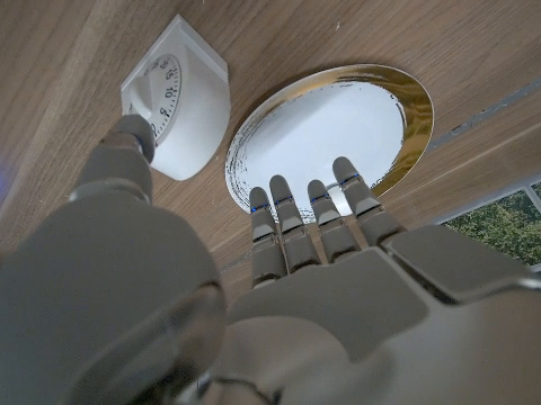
distance from camera to the spot at pixel (232, 219)? No need to be exact. 16 inches
Say how far the spot at pixel (375, 116) is from the spot at pixel (224, 163). No need to be exact. 7 inches
Determine whether the spot at pixel (224, 163) or the spot at pixel (486, 198) is closer to the camera. The spot at pixel (224, 163)
How far apart are the spot at pixel (72, 105) and the spot at pixel (232, 219) in real space, point to point? No need to be exact. 9 inches
